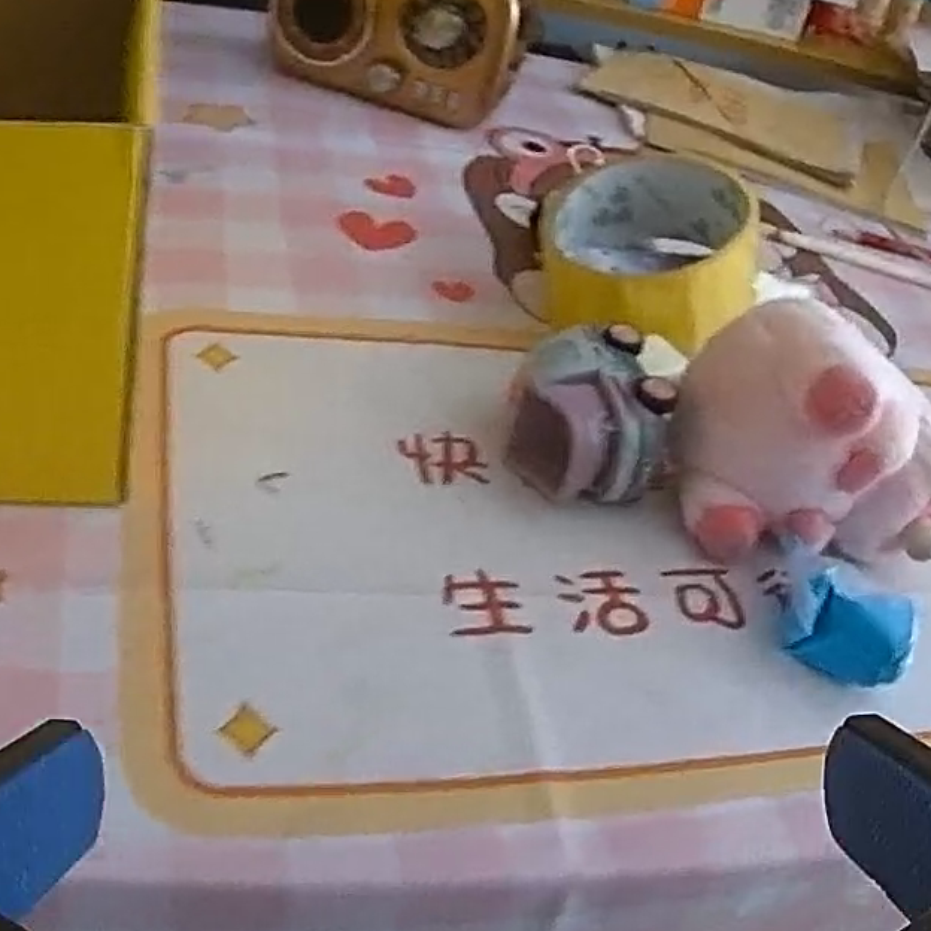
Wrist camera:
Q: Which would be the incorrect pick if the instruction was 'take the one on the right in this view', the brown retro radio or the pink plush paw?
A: The brown retro radio.
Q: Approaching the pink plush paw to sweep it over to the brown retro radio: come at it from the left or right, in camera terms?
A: Right.
